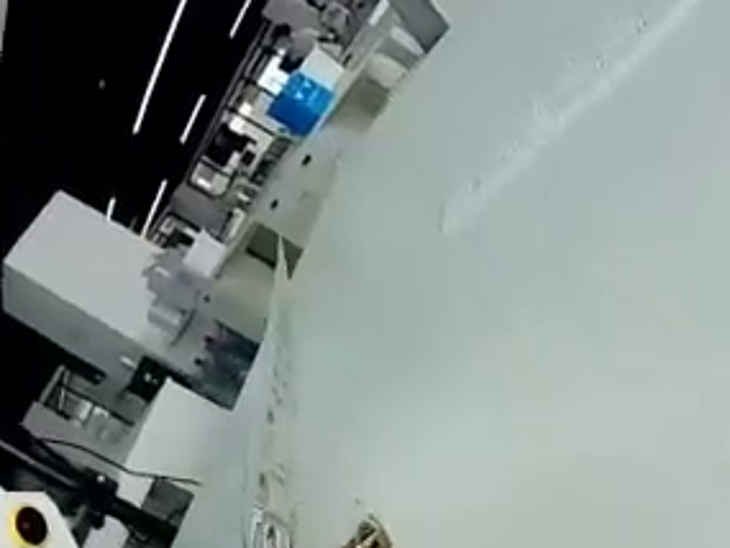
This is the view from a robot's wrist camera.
How far does the spot at (67,277) sit from the spot at (395,492)? Use inches.

Approx. 173.8 inches

The spot at (365,65) is how far from the camera? Use inches.

Approx. 94.7 inches

How long would a straight line from the spot at (485,400) to the spot at (680,80) be? Use inches.

Approx. 7.3 inches

Which object has the greater depth, the spot at (67,277) or the spot at (485,400)?

The spot at (67,277)

